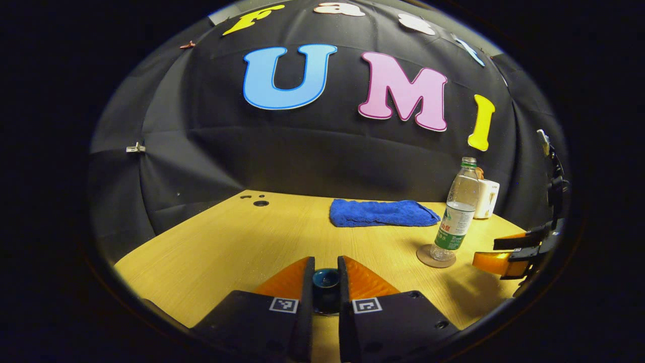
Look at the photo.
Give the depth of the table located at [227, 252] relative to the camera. About 9.9 inches.
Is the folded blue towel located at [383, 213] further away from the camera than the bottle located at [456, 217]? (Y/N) Y
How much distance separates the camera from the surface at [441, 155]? 19.4 inches.
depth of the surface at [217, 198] Close to 23.9 inches.
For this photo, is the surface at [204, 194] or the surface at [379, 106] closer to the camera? It's the surface at [379, 106].
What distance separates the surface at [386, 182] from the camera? Depth: 22.3 inches.
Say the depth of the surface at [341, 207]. Somewhere near 18.8 inches.
